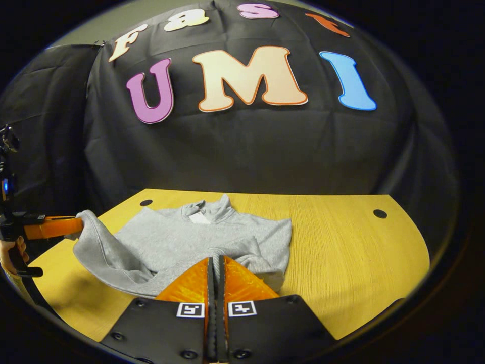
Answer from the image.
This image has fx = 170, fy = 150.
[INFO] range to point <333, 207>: 47.0 cm
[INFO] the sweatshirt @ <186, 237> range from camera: 35.3 cm
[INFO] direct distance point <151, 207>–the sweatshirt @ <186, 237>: 29.0 cm
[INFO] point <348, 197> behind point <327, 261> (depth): 26.0 cm
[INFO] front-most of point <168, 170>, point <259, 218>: Point <259, 218>
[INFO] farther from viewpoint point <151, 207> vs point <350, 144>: Point <151, 207>
